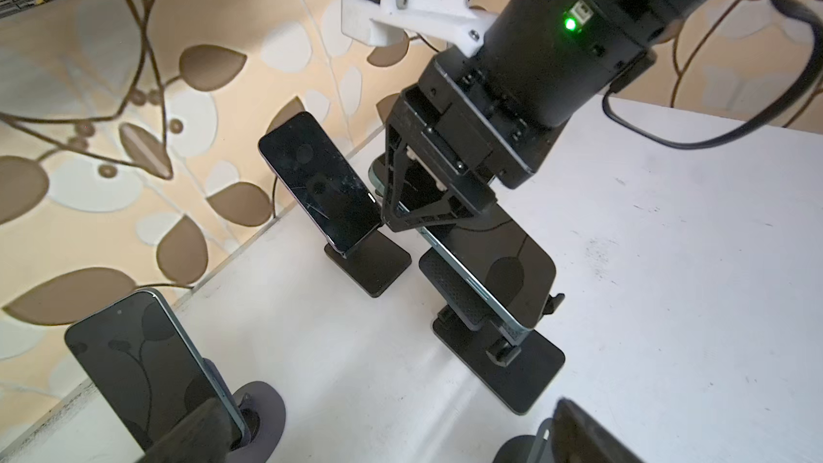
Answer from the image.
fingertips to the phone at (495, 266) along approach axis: 12.1 centimeters.
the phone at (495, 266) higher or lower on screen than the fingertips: Higher.
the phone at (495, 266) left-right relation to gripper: Right.
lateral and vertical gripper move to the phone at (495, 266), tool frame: 7.1 centimeters to the right; 2.8 centimeters down.
